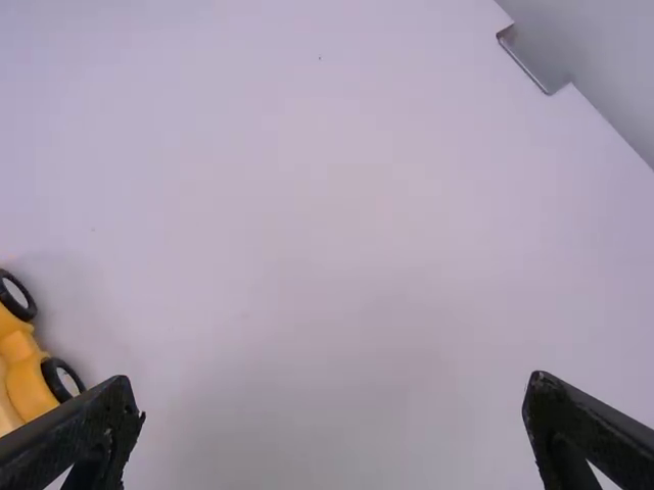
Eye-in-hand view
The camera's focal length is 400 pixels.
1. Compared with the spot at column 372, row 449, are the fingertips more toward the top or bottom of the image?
Top.
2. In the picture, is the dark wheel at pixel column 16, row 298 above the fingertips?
Yes.
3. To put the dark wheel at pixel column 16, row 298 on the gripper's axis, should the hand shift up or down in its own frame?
Down.
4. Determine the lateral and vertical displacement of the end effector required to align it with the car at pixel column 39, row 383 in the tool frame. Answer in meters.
0.114 meters left, 0.042 meters down.
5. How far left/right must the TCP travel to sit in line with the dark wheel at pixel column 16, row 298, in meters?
0.139 meters left.
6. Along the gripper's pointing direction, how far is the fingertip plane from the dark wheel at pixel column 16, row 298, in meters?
Approximately 0.077 meters.
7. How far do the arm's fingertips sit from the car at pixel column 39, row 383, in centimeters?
Approximately 13.0 centimeters.
